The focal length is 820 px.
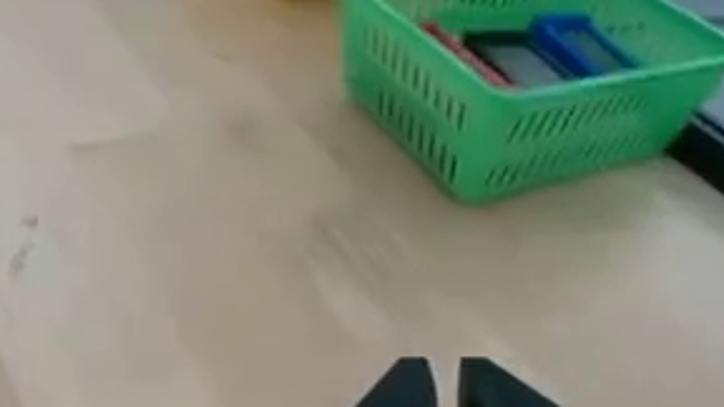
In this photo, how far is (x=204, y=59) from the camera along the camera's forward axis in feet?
1.222

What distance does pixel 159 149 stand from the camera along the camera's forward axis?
310 millimetres

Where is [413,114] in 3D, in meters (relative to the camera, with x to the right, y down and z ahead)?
(0.020, -0.034, 0.322)

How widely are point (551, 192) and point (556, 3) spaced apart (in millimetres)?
123

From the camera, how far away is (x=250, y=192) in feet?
0.983

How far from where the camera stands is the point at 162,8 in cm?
40.3

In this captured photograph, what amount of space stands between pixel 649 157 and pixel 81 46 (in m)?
0.258

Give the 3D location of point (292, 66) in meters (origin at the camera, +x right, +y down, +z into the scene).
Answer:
(-0.032, -0.062, 0.382)

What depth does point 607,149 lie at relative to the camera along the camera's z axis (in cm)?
34.2

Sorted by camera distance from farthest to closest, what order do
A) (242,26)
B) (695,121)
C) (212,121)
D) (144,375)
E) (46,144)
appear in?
1. (242,26)
2. (695,121)
3. (212,121)
4. (46,144)
5. (144,375)

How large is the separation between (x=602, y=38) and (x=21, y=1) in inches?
10.70

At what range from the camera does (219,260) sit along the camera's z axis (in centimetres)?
26.7

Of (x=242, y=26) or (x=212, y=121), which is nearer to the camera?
(x=212, y=121)

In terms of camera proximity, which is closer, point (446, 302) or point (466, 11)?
point (446, 302)

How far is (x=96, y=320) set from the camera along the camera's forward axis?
9.29 inches

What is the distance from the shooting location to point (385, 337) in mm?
253

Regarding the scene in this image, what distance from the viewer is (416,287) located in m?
0.274

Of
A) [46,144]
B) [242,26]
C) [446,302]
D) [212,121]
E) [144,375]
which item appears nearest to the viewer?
[144,375]

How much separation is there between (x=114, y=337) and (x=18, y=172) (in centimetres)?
8.6

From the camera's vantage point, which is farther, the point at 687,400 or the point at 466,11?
the point at 466,11

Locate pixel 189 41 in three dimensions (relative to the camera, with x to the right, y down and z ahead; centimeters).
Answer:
(-7.9, -7.4, 38.3)

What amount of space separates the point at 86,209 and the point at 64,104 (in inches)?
2.62

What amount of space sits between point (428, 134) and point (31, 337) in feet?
0.530
